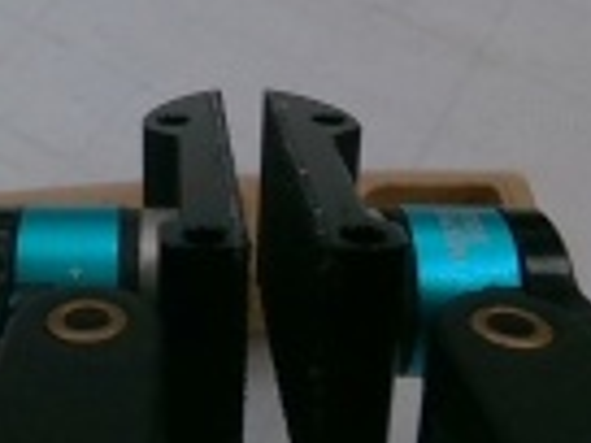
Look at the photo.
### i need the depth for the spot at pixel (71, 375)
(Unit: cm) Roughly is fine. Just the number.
6

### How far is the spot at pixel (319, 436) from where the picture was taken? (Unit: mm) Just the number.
76

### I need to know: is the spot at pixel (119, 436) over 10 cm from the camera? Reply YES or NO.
NO

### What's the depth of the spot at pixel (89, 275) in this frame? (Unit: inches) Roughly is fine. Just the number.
3

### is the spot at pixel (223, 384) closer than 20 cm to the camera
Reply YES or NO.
YES

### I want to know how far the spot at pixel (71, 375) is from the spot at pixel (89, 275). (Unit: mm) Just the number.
16

